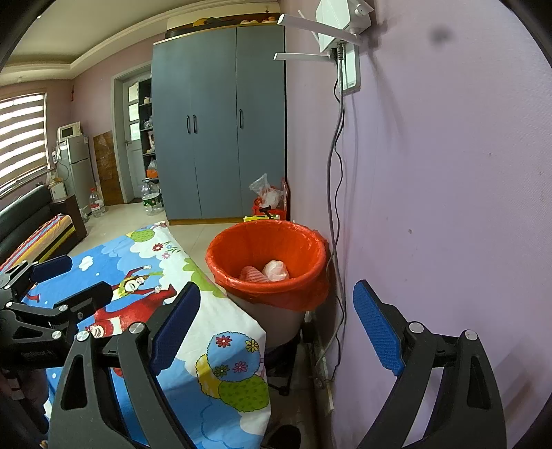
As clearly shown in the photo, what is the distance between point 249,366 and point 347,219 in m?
0.30

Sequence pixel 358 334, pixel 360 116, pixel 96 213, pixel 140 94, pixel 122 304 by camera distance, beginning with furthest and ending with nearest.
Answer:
pixel 96 213, pixel 140 94, pixel 122 304, pixel 358 334, pixel 360 116

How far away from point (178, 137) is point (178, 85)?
0.49 metres

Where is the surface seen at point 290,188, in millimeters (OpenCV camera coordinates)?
(93, -293, 1550)

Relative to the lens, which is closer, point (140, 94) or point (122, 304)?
point (122, 304)

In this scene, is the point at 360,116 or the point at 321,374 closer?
the point at 360,116

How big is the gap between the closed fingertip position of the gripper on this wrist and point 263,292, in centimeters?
24.8

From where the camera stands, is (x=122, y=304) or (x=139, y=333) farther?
(x=122, y=304)

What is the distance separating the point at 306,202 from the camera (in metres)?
0.84

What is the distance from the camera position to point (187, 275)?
17.06 inches

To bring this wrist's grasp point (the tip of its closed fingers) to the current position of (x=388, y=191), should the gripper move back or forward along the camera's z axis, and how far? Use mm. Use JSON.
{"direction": "forward", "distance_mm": 91}

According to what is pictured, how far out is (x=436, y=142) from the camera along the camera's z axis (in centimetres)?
12.6

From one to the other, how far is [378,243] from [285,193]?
1.42 metres

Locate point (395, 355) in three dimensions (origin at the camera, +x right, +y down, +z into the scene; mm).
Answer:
(46, 49, 62)

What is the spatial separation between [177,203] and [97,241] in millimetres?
1112

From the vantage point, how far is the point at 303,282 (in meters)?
0.38

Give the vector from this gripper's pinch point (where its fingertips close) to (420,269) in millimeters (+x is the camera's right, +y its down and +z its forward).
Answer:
(131, 2, 33)

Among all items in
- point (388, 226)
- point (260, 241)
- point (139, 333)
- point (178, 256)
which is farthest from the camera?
point (260, 241)

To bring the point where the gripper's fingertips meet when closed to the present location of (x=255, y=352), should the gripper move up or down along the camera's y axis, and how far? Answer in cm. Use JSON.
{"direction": "down", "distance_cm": 16.2}

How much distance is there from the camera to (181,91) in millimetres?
1414

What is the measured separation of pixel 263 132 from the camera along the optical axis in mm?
1652

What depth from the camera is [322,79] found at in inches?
16.97

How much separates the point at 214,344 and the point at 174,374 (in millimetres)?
84

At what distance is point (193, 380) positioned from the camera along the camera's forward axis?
0.23m

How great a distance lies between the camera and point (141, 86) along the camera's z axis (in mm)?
1772

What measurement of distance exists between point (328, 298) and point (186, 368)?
36.8 cm

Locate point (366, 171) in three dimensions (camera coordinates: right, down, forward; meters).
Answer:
(0.125, -0.079, 0.273)
